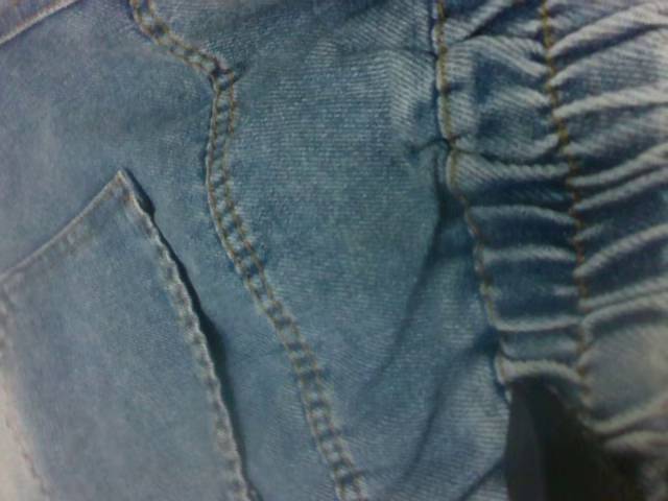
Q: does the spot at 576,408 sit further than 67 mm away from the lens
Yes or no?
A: yes
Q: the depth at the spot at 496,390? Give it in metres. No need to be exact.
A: about 0.13 m
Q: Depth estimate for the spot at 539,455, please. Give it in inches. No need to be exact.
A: about 4 in
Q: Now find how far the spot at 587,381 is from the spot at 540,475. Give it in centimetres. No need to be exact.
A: about 3 cm
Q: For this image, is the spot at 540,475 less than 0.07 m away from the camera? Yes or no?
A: no
